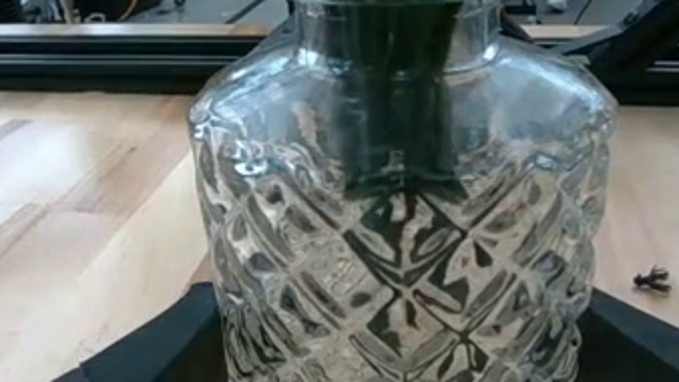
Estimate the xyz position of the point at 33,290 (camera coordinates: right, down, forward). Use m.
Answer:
(-0.115, 0.037, 0.242)

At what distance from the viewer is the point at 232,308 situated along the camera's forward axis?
0.088m

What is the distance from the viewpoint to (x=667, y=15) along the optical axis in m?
0.351

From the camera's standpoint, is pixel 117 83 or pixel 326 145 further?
pixel 117 83

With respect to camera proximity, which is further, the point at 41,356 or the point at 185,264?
the point at 185,264

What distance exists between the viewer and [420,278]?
7.5 cm

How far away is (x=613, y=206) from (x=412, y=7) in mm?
236

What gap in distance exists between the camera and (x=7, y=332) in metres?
0.221

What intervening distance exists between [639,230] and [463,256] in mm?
214

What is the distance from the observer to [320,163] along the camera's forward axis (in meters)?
0.073

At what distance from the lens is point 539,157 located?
2.90 inches

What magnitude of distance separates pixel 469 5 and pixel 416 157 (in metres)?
0.017

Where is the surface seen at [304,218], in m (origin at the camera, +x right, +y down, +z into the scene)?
(-0.004, 0.003, 0.074)

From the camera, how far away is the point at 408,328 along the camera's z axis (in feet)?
0.253

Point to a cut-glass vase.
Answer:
(402, 236)

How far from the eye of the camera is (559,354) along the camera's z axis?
0.289ft

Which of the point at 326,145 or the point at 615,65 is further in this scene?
the point at 615,65
